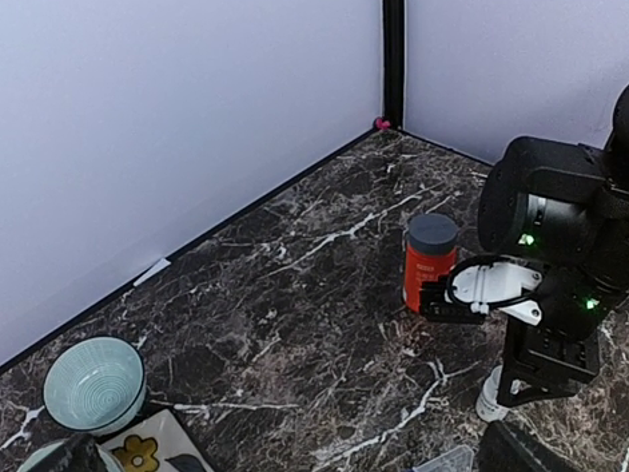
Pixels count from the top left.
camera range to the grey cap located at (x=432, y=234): 44.5 cm
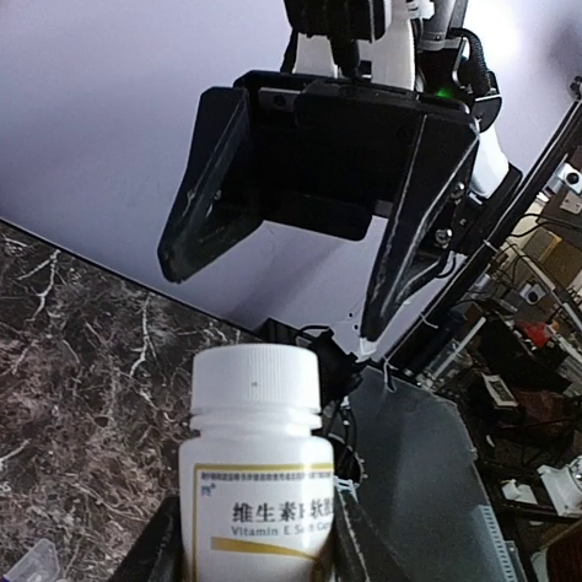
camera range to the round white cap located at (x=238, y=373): 8.1 cm
